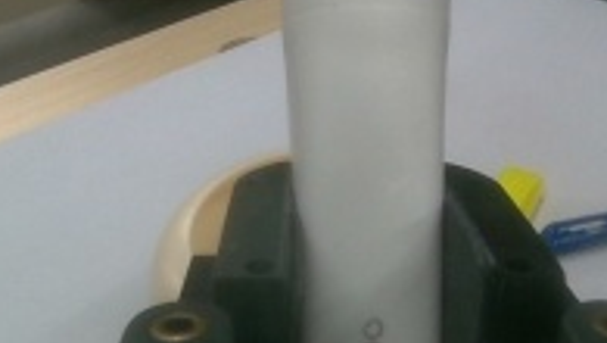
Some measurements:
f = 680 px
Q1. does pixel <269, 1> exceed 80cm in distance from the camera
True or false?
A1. False.

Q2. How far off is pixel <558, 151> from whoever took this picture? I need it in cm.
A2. 39.5cm.

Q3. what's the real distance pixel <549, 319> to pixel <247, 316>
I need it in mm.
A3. 34mm.

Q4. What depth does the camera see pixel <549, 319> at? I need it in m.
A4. 0.076m.

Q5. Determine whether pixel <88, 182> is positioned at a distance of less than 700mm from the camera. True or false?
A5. True.

